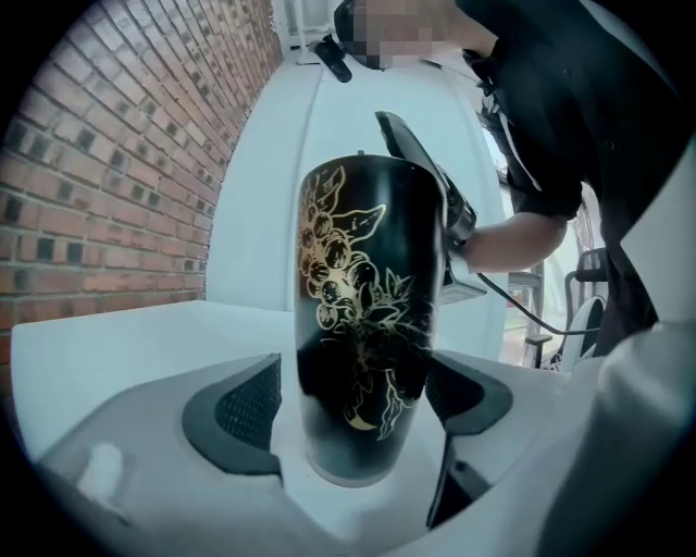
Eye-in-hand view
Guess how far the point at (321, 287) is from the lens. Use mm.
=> approximately 83 millimeters
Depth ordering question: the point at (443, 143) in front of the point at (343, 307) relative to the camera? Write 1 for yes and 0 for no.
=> 0
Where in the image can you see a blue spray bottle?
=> not in frame
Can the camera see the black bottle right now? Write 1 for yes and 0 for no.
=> 1
